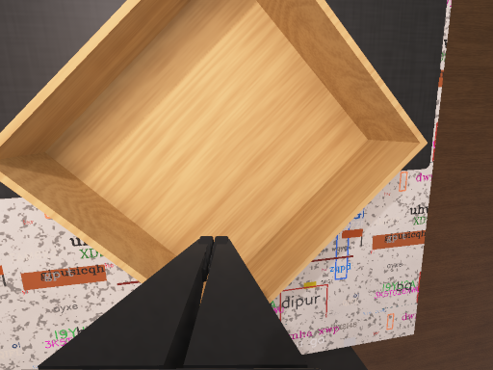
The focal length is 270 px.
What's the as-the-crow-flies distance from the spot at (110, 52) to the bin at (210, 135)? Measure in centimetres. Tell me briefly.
About 12.7 cm apart.

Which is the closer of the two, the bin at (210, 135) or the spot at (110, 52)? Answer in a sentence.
That would be the spot at (110, 52).

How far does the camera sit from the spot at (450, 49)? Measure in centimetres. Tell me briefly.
Roughly 107.9 cm.

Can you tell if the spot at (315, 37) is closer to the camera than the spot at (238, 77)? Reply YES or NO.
YES

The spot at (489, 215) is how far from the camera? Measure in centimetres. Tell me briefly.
About 128.0 cm from the camera.

